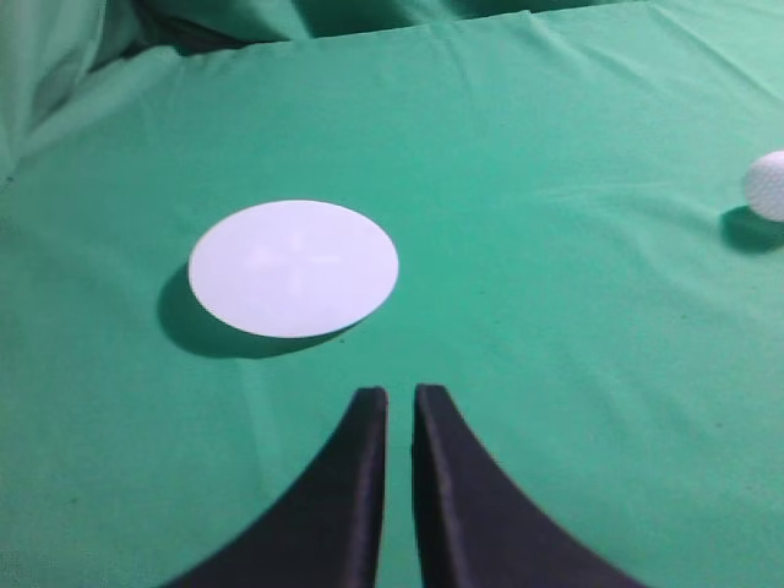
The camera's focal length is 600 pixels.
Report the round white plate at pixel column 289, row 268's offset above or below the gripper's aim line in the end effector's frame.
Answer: Go 5.0cm down.
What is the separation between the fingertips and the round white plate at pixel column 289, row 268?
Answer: Estimated at 23.8cm.
